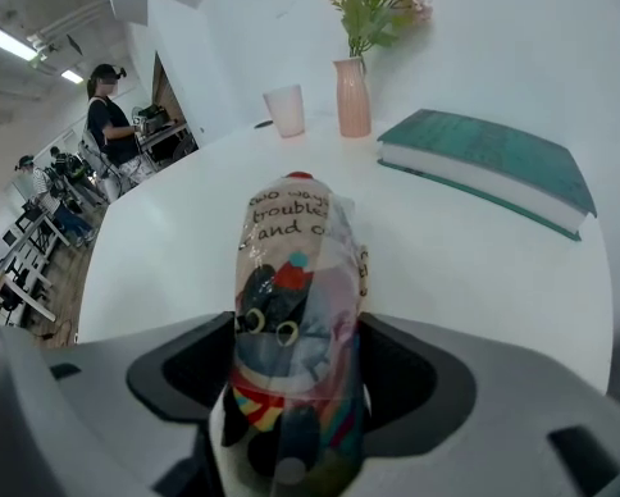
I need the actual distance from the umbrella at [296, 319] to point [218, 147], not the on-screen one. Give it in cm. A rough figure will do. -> 51 cm
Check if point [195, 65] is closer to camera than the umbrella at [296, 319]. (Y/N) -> N
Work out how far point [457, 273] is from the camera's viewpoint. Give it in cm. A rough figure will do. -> 13 cm
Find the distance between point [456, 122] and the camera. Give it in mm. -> 213 mm
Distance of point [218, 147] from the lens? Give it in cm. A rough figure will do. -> 43 cm
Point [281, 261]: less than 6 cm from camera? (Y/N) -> N
